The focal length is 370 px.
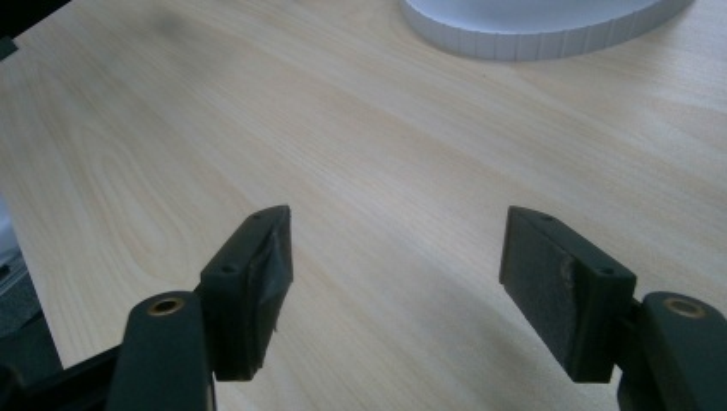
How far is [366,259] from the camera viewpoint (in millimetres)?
156

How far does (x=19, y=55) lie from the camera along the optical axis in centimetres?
35.2

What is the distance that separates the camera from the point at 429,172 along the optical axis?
171 mm

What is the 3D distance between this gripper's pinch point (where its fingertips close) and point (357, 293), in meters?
0.048

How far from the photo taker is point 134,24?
0.328 meters

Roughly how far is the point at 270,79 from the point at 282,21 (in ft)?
0.207

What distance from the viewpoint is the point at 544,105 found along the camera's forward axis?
0.175m

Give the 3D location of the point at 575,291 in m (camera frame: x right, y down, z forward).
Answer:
(0.041, 0.017, 0.072)

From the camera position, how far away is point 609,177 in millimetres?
149

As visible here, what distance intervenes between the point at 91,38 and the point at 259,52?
0.648ft

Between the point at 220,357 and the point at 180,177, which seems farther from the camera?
the point at 180,177

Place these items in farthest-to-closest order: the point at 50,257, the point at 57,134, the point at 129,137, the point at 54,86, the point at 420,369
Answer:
the point at 54,86 → the point at 57,134 → the point at 129,137 → the point at 50,257 → the point at 420,369

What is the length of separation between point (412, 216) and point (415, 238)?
1.1 cm

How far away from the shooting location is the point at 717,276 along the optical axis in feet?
0.401

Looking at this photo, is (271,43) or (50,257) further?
(271,43)

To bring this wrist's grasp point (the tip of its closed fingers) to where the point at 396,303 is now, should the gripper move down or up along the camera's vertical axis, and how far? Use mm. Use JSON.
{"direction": "down", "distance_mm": 31}

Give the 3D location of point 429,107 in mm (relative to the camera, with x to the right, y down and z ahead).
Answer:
(34, -50, 191)

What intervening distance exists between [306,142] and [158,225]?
0.290 feet

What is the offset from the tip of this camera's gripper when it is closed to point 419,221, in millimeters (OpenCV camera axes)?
(15, 0, 47)

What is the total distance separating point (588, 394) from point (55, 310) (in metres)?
0.228

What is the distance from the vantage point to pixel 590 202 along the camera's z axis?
145 millimetres

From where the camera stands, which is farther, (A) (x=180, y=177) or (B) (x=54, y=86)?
(B) (x=54, y=86)

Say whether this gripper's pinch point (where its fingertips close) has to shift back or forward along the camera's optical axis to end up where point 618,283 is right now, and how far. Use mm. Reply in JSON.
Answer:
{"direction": "back", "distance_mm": 46}

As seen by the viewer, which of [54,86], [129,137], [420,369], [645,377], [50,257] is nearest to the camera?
[645,377]

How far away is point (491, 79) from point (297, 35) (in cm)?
13.9

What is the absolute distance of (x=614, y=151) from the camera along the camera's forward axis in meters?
0.154

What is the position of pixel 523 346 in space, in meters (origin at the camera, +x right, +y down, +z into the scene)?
(0.054, 0.048, 0.125)
